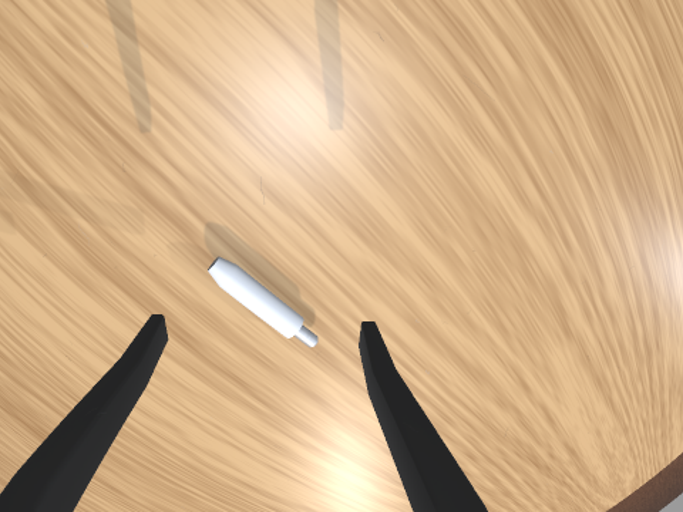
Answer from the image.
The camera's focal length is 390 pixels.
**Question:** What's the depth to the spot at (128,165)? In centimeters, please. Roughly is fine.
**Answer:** roughly 12 cm

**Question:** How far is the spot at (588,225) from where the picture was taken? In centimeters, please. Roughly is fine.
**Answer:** roughly 15 cm

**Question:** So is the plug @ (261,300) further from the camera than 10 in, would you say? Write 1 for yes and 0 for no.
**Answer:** 0

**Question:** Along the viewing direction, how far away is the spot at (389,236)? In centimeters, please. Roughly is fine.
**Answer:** roughly 14 cm

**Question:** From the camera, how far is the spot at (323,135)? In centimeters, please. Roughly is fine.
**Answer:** roughly 12 cm

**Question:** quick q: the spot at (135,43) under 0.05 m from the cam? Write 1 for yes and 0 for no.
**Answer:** 0

